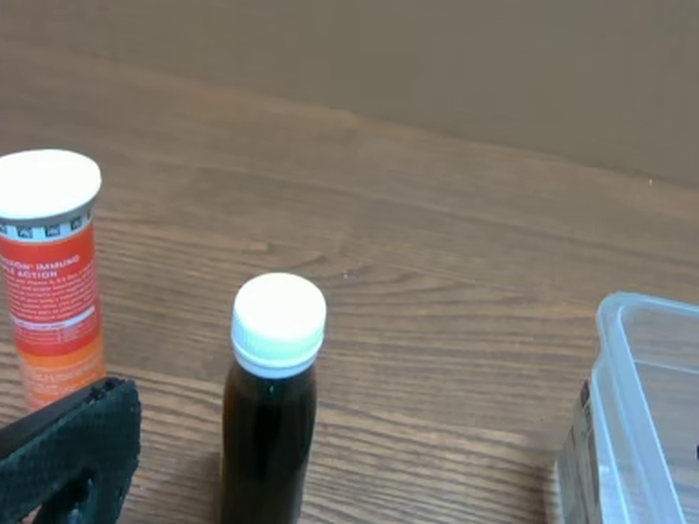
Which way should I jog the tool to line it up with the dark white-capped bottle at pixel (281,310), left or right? Left.
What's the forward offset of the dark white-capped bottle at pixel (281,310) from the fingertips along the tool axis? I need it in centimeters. 8.2 cm.
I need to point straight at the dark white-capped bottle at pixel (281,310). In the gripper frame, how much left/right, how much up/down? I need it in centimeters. Left by 4.3 cm, down by 4.0 cm.
